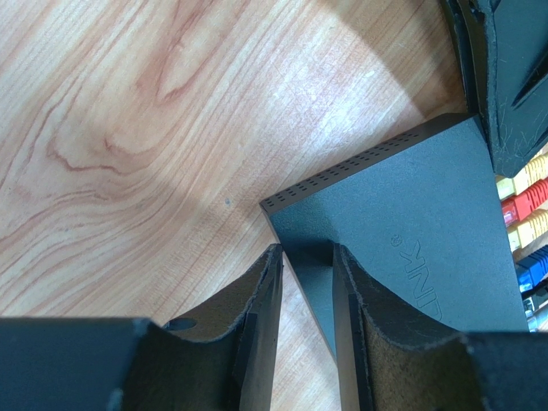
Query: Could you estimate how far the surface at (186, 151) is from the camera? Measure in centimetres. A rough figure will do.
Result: Roughly 15 centimetres from the viewpoint.
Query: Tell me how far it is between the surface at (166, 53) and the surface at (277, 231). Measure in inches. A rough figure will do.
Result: Close to 3 inches.
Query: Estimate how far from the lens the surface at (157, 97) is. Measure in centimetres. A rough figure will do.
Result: Looks like 15 centimetres.
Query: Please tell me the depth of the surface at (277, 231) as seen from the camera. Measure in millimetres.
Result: 143 millimetres.
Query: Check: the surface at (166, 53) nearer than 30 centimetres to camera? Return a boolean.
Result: true
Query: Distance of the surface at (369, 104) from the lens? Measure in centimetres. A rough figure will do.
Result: Close to 16 centimetres.
